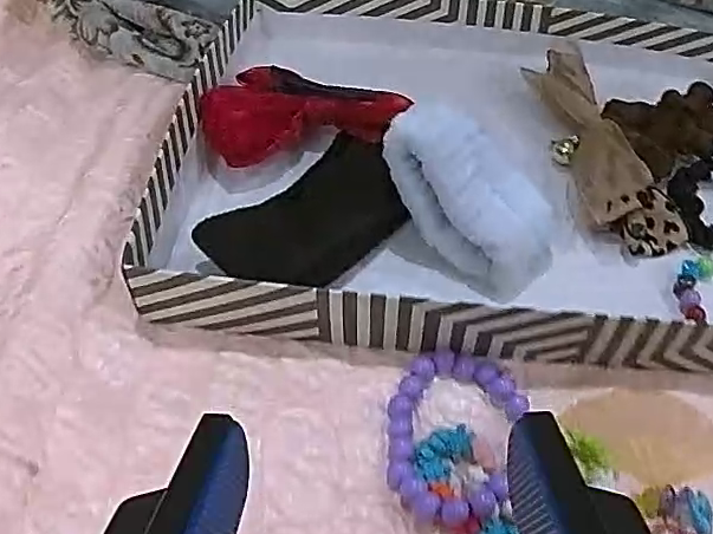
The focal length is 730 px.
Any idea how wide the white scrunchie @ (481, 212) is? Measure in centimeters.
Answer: My estimate is 4.6 centimeters.
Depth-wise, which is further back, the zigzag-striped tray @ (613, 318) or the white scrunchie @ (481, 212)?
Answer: My answer is the white scrunchie.
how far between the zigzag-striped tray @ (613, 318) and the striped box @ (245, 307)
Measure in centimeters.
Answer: About 13.7 centimeters.
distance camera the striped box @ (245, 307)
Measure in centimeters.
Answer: It's 27.2 centimeters away.
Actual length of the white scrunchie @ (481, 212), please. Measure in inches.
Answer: Roughly 3.5 inches at its longest.
